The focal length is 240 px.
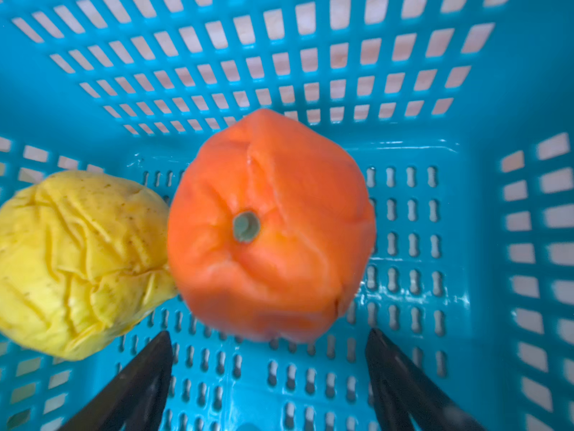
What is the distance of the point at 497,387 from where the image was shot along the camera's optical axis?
102 millimetres

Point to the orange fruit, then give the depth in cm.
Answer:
(270, 231), 6.1 cm

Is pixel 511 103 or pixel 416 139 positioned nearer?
pixel 511 103

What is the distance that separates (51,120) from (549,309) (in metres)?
0.215

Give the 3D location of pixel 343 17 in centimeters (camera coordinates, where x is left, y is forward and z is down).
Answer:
(-1.7, 7.3, -5.7)

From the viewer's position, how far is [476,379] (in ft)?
0.346

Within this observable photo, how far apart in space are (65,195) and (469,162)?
0.166 metres

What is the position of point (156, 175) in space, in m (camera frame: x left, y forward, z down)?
(0.083, 0.146, -0.024)

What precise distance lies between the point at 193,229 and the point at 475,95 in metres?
0.107

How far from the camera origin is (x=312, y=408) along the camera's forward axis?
0.118 metres

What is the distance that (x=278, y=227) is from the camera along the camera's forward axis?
0.199 feet

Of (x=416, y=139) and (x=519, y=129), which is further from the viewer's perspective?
(x=416, y=139)

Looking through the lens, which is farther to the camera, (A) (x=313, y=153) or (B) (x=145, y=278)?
(B) (x=145, y=278)

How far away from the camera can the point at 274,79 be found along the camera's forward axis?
9.2cm

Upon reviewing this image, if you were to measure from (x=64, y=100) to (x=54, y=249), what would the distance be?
0.252 ft

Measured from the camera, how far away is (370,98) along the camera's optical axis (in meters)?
0.099

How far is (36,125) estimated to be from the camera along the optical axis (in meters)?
0.105

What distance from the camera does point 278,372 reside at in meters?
0.121

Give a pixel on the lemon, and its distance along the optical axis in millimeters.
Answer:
[69, 262], 77 millimeters
